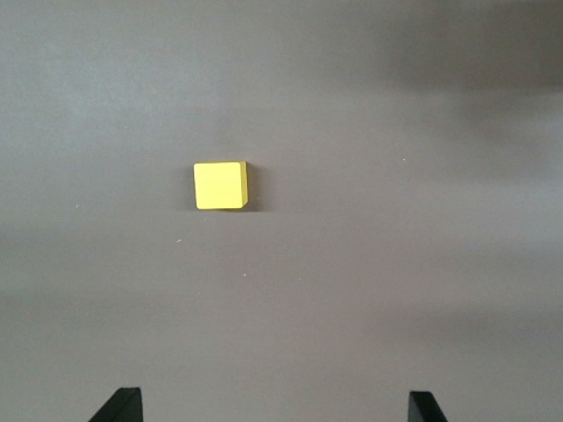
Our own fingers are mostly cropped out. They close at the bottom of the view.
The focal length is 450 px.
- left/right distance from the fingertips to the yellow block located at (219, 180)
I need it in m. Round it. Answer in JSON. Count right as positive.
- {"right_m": -0.08}
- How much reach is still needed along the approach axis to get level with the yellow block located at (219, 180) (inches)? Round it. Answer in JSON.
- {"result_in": 13}
